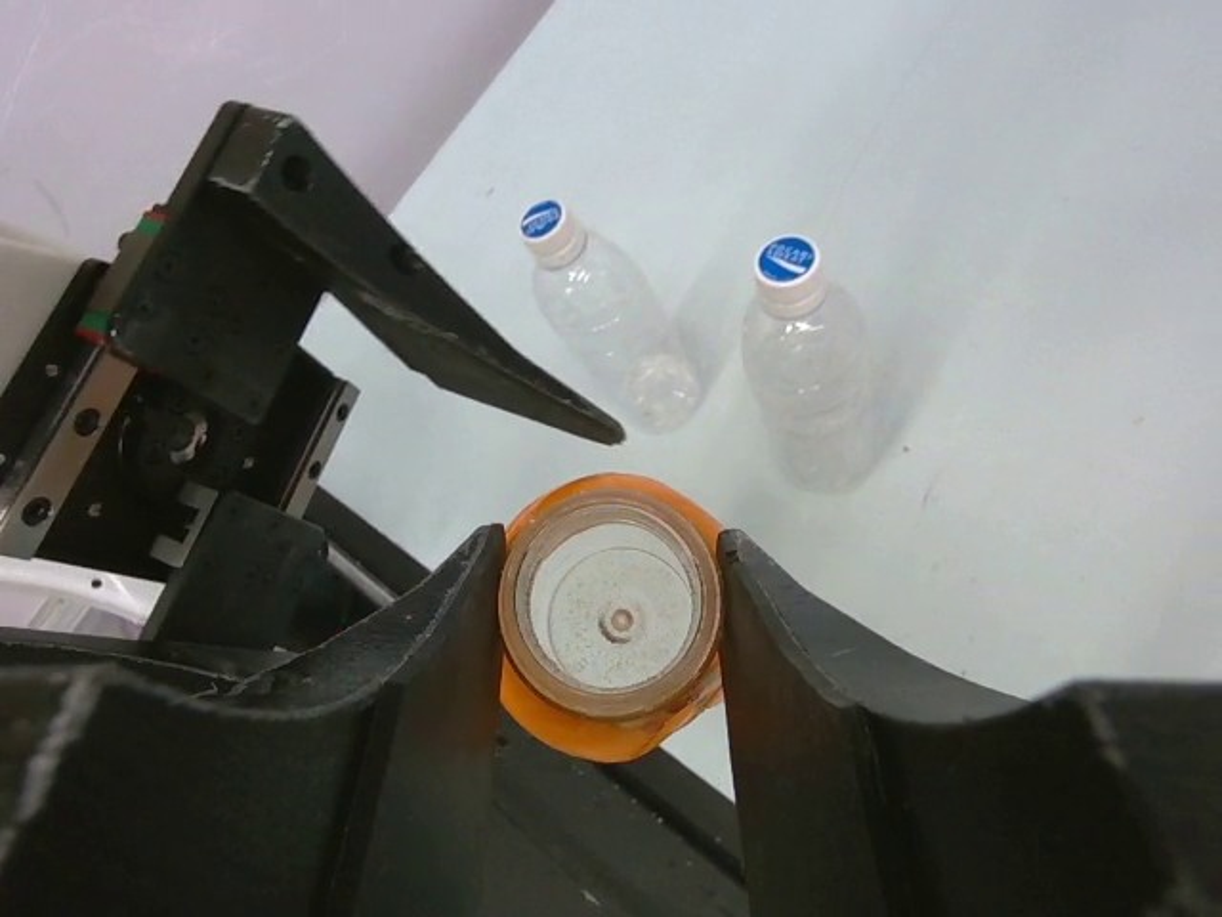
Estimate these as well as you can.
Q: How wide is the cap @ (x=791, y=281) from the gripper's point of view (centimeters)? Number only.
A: 2.8
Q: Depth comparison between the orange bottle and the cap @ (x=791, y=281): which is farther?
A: cap
